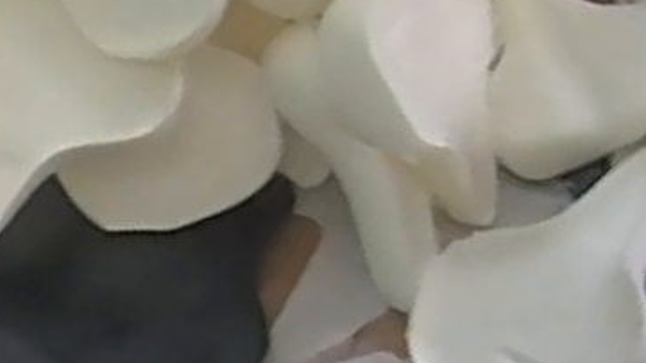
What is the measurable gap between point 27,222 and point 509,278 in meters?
0.38

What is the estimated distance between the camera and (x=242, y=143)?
95.5 centimetres

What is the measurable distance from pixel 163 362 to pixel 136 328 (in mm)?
35

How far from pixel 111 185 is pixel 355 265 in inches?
8.28

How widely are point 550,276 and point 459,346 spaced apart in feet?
0.29

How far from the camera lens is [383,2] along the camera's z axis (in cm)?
91.9

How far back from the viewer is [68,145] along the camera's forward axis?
907mm

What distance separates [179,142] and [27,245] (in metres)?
0.15

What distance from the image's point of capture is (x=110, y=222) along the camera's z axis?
37.20 inches

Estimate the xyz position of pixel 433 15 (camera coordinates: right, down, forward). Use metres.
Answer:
(0.088, -0.133, 0.944)

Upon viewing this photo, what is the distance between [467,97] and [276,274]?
0.21 meters

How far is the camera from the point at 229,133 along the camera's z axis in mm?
948

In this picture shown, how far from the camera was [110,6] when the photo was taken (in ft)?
2.95

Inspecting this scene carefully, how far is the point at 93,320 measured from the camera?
0.92 metres

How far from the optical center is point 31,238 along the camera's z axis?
0.92m

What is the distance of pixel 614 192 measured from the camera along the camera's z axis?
2.977 feet

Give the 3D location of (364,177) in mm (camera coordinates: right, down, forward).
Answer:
(32, -3, 931)

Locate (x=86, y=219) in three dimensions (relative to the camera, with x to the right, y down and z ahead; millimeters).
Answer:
(-191, 31, 940)

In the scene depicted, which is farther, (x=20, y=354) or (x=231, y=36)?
(x=231, y=36)
